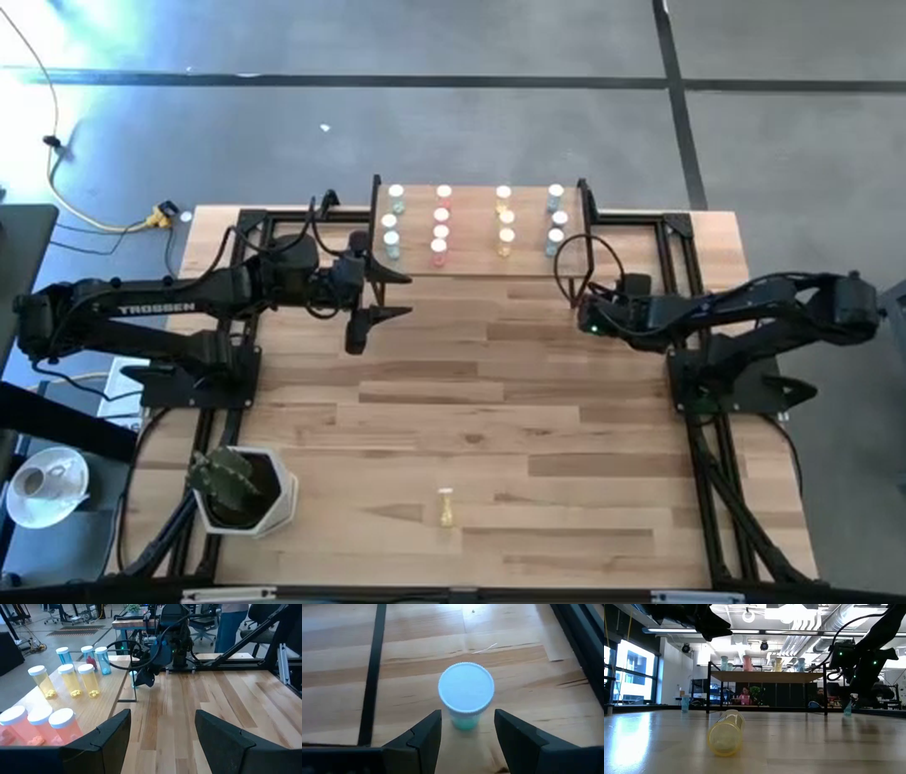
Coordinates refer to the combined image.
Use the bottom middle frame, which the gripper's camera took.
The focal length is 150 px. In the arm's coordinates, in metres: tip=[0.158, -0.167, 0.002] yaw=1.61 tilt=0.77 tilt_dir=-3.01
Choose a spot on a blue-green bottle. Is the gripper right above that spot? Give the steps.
Blue-green bottle: pixel (466, 693)
Going straight down, the gripper lands at: (470, 715)
Offset right in the image ≈ -0.002 m
Offset up in the image ≈ 0.003 m
Image right, in the arm's axes = (cos(yaw), sin(yaw)) = (cos(1.61), sin(1.61)) = (-0.039, 0.999)
Image up, in the arm's axes = (-sin(yaw), cos(yaw)) = (-0.999, -0.039)
Move = offset right × image right + offset up × image up = -0.002 × (-0.039, 0.999) + 0.003 × (-0.999, -0.039) = (-0.003, -0.002) m
Target = tip + move = (0.158, -0.167) + (-0.003, -0.002) = (0.155, -0.169) m
Distance to move = √((-0.003)² + (-0.002)²) = 0.004 m
Lined up (within 0.02 m)? 0.004 < 0.02, so yes
